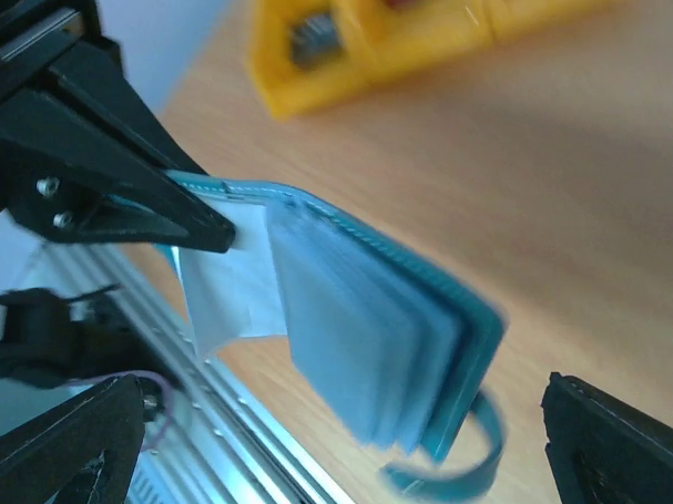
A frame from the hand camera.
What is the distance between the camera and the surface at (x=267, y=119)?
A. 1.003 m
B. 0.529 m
B.
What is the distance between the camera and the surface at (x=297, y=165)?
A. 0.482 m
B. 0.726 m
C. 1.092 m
A.
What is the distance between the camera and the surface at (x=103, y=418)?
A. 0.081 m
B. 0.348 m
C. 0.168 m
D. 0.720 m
A.
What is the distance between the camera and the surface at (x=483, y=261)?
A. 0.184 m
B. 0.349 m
B.
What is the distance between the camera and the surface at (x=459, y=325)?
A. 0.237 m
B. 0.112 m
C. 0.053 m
B.
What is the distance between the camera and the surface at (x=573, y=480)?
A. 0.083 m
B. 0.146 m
A.
